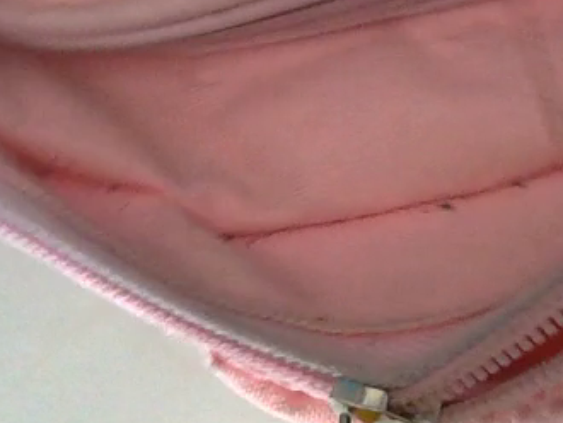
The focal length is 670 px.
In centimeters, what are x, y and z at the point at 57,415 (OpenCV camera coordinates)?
(-7.5, 6.9, 23.5)

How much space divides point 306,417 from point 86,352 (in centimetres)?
8.1

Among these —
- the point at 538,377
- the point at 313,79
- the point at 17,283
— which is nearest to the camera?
the point at 538,377

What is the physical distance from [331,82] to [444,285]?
0.210ft

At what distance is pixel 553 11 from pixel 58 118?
0.477 feet

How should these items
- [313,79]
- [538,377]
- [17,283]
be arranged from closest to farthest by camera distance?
[538,377] < [313,79] < [17,283]

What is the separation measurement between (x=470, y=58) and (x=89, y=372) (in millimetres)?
157

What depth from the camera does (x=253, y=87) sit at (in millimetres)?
197

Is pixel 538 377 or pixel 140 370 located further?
pixel 140 370

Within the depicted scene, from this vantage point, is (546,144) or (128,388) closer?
(546,144)

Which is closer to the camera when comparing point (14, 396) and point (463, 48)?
point (463, 48)

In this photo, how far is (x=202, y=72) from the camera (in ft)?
0.668

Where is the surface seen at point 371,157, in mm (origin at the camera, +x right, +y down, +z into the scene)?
(25, -15, 181)

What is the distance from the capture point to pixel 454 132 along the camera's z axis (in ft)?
0.569

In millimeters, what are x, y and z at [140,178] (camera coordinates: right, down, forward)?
(-40, -10, 205)

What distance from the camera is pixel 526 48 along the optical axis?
16.9 cm

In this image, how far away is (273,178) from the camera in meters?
0.192

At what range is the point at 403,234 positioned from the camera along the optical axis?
0.180 m

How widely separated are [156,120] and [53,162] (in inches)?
1.35

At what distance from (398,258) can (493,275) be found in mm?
26

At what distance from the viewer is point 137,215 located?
0.670 ft

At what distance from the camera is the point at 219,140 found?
0.199m

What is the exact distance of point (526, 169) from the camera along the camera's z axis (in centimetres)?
17.0
